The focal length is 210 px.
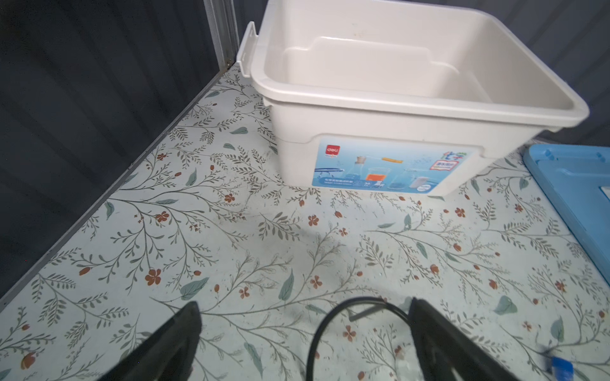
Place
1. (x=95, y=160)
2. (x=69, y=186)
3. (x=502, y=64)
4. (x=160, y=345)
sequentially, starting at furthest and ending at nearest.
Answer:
1. (x=95, y=160)
2. (x=69, y=186)
3. (x=502, y=64)
4. (x=160, y=345)

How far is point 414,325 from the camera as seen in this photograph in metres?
0.092

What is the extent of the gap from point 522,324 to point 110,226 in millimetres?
532

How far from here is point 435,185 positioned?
311mm

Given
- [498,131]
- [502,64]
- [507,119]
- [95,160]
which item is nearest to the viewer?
[507,119]

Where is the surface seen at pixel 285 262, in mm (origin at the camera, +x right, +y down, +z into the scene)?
(-26, 86, 276)

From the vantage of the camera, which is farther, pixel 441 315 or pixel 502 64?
pixel 502 64

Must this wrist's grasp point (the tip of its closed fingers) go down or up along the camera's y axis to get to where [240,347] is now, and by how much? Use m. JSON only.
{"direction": "down", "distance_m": 0.104}

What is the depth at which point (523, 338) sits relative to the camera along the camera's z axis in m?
0.252

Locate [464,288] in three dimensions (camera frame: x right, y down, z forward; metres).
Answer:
(0.206, 0.118, 0.278)

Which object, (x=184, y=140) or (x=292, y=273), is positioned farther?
(x=184, y=140)

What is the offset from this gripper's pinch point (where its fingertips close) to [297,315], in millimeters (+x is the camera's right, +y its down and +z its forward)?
(-8, 83, 152)

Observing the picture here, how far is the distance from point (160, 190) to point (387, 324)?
34.7 cm

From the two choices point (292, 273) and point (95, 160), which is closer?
point (292, 273)

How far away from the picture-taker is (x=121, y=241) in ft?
0.893

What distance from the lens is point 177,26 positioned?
1.316 feet

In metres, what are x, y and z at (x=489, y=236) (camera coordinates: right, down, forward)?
(0.275, 0.064, 0.319)

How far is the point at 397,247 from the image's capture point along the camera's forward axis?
0.299m

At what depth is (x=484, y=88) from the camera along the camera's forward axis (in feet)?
0.995

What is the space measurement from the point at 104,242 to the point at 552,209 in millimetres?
672

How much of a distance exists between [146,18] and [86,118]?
17.7 cm

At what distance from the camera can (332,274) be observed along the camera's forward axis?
0.896ft

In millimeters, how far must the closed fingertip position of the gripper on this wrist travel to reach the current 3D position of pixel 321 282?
183

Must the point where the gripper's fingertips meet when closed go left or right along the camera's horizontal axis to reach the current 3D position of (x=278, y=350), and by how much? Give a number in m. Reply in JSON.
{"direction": "left", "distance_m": 0.028}

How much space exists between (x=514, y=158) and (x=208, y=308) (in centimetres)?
57.1

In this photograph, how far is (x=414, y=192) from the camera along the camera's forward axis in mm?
332

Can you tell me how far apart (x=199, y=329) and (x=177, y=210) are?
0.246m
